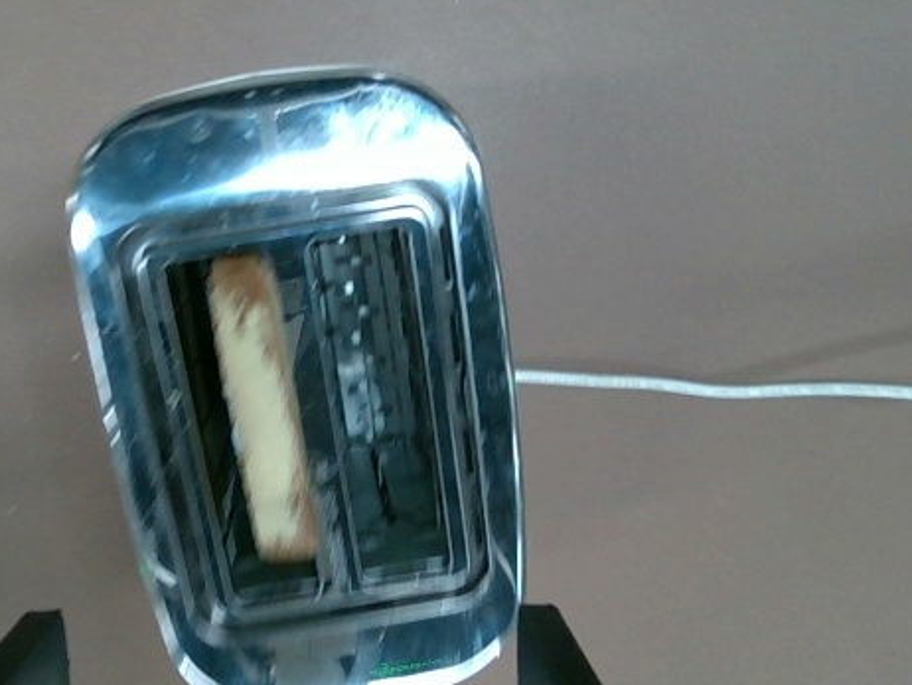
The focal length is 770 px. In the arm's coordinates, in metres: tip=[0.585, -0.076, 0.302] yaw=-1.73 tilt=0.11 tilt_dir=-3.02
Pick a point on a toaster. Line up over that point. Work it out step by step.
Toaster: at (299, 387)
Spot straight below the gripper: (301, 431)
Error right in the image ≈ -0.001 m
Error up in the image ≈ 0.015 m
Image right, in the arm's axes = (cos(yaw), sin(yaw)) = (cos(-1.73), sin(-1.73)) = (-0.159, -0.987)
Image up, in the arm's axes = (-sin(yaw), cos(yaw)) = (0.987, -0.159)
Move = error right * image right + error up * image up = -0.001 * (-0.159, -0.987) + 0.015 * (0.987, -0.159) = (0.015, -0.001) m
Target = tip + move = (0.585, -0.076) + (0.015, -0.001) = (0.600, -0.077) m
Length of the move = sqrt(0.015^2 + (-0.001)^2) = 0.015 m
Lined up before moving (within 0.02 m)? 0.015 < 0.02, so yes
